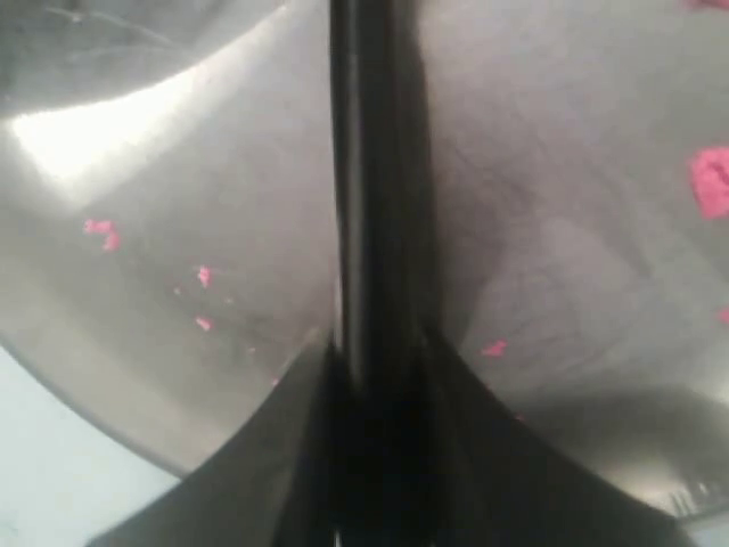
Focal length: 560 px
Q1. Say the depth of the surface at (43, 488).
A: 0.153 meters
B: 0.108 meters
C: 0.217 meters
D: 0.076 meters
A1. A

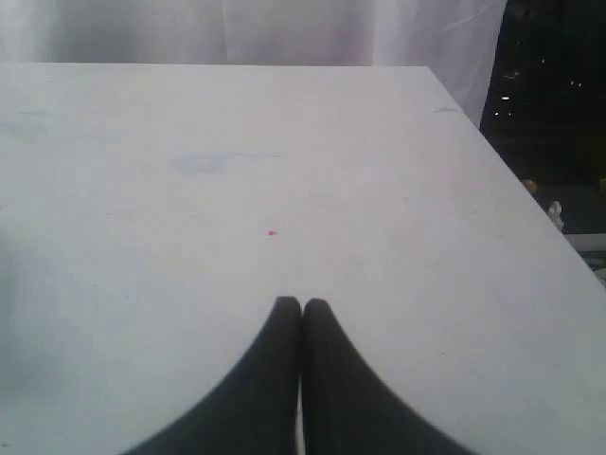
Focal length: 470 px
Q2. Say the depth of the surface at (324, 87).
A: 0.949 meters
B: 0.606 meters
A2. B

